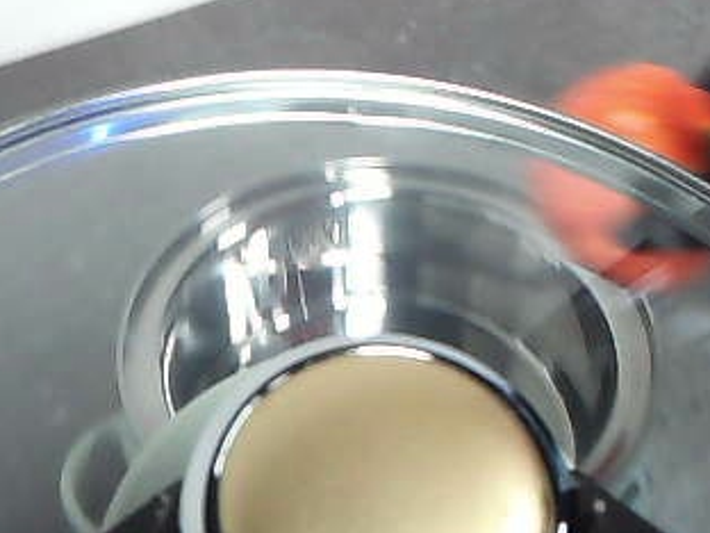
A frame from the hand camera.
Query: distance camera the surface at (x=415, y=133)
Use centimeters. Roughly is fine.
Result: 21cm from the camera.
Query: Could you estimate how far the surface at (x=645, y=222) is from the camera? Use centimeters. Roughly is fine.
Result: Depth: 20cm.
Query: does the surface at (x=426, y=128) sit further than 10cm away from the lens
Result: Yes
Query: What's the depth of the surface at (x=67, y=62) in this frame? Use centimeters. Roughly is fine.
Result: Looks like 84cm.
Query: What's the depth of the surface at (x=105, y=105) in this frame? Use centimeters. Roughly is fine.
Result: The depth is 20cm.
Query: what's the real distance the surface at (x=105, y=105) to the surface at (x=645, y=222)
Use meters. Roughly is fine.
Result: It comes to 0.11m.
